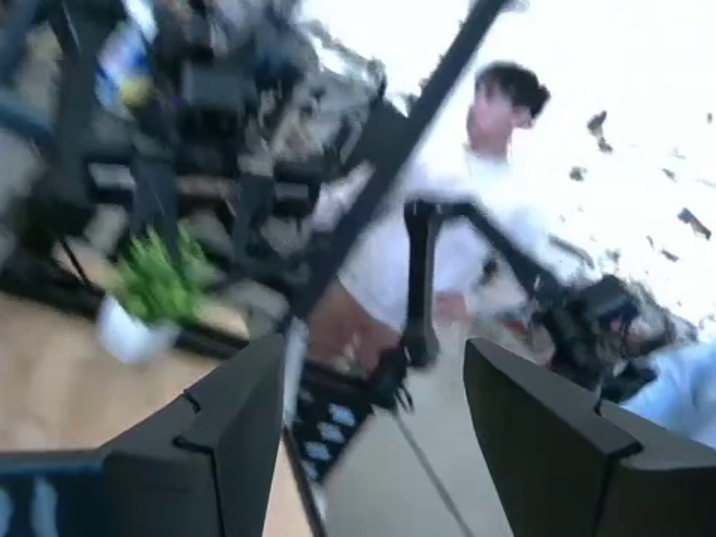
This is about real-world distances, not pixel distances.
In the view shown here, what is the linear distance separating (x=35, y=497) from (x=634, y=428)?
2.81 inches

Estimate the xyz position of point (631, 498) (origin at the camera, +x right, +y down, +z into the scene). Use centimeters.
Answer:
(3.2, 2.7, 5.8)

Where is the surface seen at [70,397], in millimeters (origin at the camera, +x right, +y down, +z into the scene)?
(-301, 135, 488)

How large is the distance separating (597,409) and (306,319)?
0.631 meters

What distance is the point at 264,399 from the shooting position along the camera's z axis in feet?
0.268

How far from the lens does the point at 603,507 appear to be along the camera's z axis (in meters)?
0.063

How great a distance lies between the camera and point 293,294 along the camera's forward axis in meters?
0.684

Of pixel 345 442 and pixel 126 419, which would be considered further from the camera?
pixel 345 442

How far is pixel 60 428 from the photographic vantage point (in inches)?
17.64

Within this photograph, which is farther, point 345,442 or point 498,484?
point 345,442

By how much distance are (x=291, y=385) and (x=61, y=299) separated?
0.326m

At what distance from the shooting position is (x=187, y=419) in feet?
0.213

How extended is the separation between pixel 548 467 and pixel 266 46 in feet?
1.417

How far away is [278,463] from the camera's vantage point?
22.59 inches

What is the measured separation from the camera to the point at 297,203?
444mm

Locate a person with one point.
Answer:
[454, 230]

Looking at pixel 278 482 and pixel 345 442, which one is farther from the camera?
pixel 345 442

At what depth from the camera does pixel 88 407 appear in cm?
48.9
